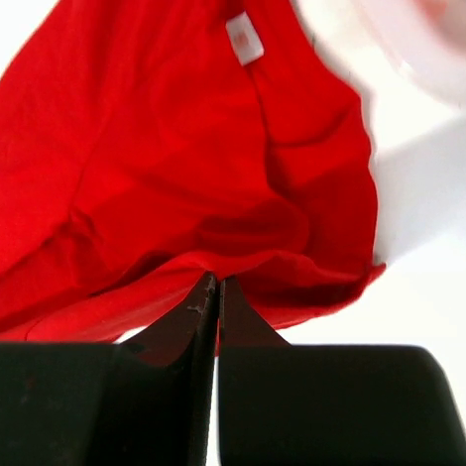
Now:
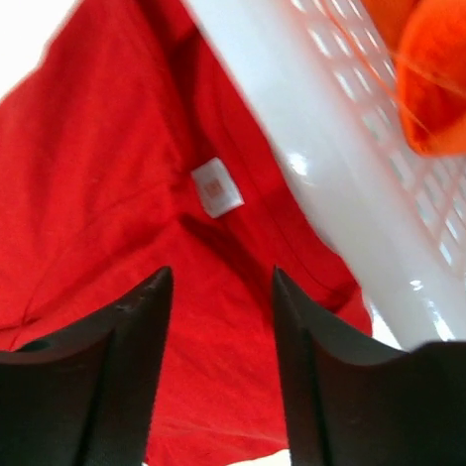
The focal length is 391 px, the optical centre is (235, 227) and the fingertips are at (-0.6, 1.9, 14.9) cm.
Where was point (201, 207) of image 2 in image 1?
[233, 54]
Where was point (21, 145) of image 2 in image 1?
[85, 21]
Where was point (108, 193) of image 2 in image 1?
[156, 53]
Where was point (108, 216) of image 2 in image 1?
[155, 74]
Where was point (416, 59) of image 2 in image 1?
out of view
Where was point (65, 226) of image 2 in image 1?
[118, 91]
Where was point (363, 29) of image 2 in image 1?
out of view
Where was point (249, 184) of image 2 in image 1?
[270, 36]
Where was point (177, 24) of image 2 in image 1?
out of view
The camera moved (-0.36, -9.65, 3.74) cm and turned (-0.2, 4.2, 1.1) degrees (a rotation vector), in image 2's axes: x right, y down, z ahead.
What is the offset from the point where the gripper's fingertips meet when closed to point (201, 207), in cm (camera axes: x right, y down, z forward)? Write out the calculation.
In image 1: (233, 54)
Lens distortion: small
Without the rotation = (233, 54) rotated by (0.2, -4.2, -1.1) degrees = (201, 52)
Disparity in y = 52 - 207 = -155 px
Pixels from centre = 52 - 227 = -175 px
Depth = (focal length * move down - pixels from centre * move ahead) / disparity = (391 * (-9.65) - (-175) * 3.74) / (-155) = (-3773.15 - (-654.5)) / (-155) = -3118.65 / (-155) = 20.1 cm
Right of the camera = (x - centre x) * depth / focal length = (201 - 235) * 20.1 / 391 = -1.7 cm
Down from the camera = (y - centre y) * depth / focal length = (207 - 227) * 20.1 / 391 = -1.0 cm
From the fingertips = (right, down, depth) - fingertips = (-1.7, -1.0, 20.1) - (-0.6, 1.9, 14.9) = (-1.1, -2.9, 5.2) cm
Would closing now pinch that exact spot? no
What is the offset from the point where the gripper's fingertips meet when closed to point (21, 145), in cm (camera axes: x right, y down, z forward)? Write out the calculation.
In image 1: (85, 21)
Lens distortion: small
Without the rotation = (85, 21) rotated by (0.2, -4.2, -1.1) degrees = (47, 16)
Disparity in y = 16 - 145 = -129 px
Pixels from centre = 16 - 227 = -211 px
Depth = (focal length * move down - pixels from centre * move ahead) / disparity = (391 * (-9.65) - (-211) * 3.74) / (-129) = (-3773.15 - (-789.14)) / (-129) = -2984.01 / (-129) = 23.1 cm
Right of the camera ≈ -12.8 cm
Down from the camera ≈ -4.9 cm
From the fingertips = (right, down, depth) - fingertips = (-12.8, -4.9, 23.1) - (-0.6, 1.9, 14.9) = (-12.2, -6.8, 8.2) cm
Would closing now pinch that exact spot? no
